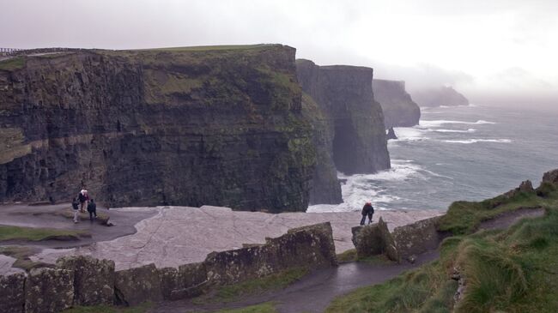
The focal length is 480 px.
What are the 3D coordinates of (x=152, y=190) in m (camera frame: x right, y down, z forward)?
(-11.91, 3.23, 45.34)

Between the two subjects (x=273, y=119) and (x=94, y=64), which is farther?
(x=273, y=119)

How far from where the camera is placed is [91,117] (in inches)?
1597

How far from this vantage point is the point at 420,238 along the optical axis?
14.6m

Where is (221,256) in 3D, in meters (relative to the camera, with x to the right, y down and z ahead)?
(-1.58, 2.74, 13.14)

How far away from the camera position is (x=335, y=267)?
14.2 metres

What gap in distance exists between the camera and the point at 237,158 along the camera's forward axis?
48.4 metres

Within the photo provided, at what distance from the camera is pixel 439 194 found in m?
63.4

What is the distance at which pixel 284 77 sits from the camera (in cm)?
5084

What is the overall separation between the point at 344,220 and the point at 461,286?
687 inches

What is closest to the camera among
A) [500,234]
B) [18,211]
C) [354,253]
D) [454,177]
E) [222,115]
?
[500,234]

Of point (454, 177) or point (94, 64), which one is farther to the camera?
point (454, 177)

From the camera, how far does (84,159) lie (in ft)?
130

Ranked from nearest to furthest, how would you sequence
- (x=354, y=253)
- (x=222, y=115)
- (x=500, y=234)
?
(x=500, y=234), (x=354, y=253), (x=222, y=115)

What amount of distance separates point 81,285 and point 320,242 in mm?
6605

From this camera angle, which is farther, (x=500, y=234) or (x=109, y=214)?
(x=109, y=214)

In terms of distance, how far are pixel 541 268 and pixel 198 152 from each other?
41.9 m

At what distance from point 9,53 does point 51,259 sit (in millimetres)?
28330

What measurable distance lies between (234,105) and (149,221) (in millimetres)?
27048

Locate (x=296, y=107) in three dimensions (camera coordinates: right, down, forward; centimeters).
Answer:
(185, -515, 5078)

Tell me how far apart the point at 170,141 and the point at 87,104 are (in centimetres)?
878

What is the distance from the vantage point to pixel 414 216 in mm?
24094

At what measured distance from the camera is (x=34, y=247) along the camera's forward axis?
680 inches
